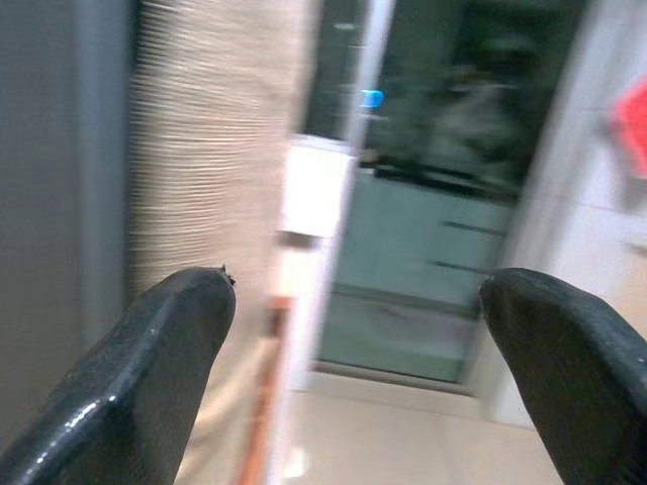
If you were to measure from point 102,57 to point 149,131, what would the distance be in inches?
1.13

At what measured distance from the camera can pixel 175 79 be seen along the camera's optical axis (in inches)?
5.88

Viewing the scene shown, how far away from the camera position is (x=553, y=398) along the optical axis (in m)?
0.074

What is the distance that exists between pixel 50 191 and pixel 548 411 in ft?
0.581

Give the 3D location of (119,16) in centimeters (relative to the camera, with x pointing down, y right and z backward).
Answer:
(-8.1, -7.2, -14.0)

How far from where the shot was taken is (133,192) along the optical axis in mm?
160

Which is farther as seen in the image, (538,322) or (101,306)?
(101,306)

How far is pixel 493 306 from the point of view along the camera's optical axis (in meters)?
0.095

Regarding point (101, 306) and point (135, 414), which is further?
point (101, 306)

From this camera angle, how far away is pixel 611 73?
1005 millimetres

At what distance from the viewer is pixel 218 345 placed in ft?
0.310

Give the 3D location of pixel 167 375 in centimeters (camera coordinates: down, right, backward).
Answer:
(2.1, -2.6, -6.8)

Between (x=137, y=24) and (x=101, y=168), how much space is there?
0.176 ft

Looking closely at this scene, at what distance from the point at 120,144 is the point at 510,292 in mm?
143

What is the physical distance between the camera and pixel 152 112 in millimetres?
151

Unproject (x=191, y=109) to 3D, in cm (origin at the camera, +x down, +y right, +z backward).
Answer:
(-5.4, -5.2, -15.7)

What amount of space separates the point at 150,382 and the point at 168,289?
0.066 feet

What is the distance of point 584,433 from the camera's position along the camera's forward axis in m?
0.067

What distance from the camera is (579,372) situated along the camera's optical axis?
6.7 cm

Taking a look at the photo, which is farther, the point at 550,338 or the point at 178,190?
the point at 178,190

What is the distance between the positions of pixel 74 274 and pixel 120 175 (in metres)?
0.047
